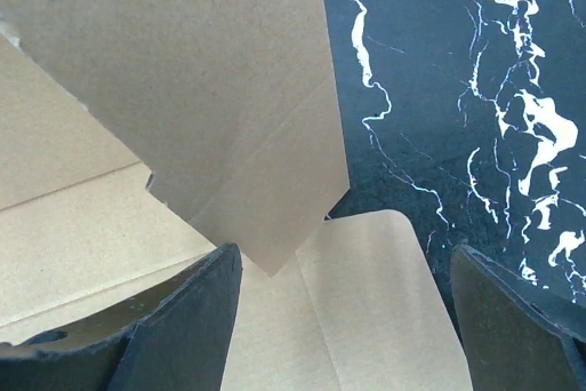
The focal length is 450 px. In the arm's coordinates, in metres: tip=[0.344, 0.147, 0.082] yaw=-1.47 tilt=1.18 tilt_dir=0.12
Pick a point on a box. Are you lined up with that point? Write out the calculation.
Box: at (160, 119)
Going straight down, the gripper lands at: (354, 282)
Offset right in the image: about -0.037 m
Offset up in the image: about 0.020 m
Image right, in the arm's axes = (cos(yaw), sin(yaw)) = (cos(-1.47), sin(-1.47)) = (0.101, -0.995)
Image up, in the arm's axes = (-sin(yaw), cos(yaw)) = (0.995, 0.101)
Move = offset right * image right + offset up * image up = -0.037 * (0.101, -0.995) + 0.020 * (0.995, 0.101) = (0.016, 0.039) m
Target = tip + move = (0.344, 0.147) + (0.016, 0.039) = (0.360, 0.186) m
Length of the move = sqrt(0.016^2 + 0.039^2) = 0.042 m
Lined up (within 0.02 m)? 0.042 >= 0.02, so no
